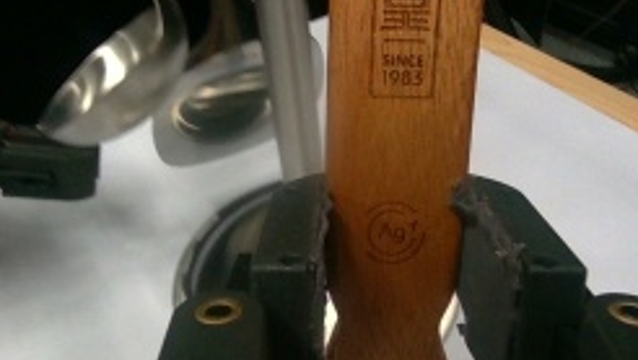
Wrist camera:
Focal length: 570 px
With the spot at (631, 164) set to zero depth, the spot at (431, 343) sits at -23.7 cm.
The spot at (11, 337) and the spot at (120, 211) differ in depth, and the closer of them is the spot at (11, 337).
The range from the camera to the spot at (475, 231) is 9.0 cm.
